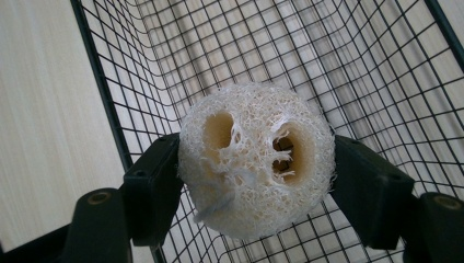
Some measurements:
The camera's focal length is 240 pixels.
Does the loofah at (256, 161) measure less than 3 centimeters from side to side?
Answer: No.
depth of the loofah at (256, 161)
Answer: 8.0 centimeters.
